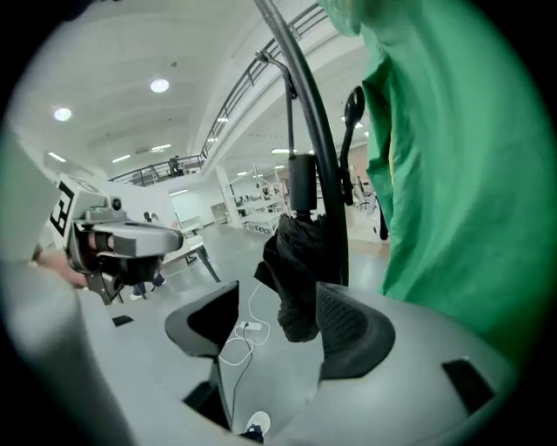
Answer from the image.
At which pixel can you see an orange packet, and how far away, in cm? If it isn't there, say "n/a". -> n/a
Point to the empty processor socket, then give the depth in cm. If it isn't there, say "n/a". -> n/a
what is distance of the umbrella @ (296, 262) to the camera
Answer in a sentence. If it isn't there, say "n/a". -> The umbrella @ (296, 262) has a depth from the camera of 11.8 cm.
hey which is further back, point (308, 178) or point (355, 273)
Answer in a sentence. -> Comparing point (355, 273) and point (308, 178), the more distant object is point (355, 273).
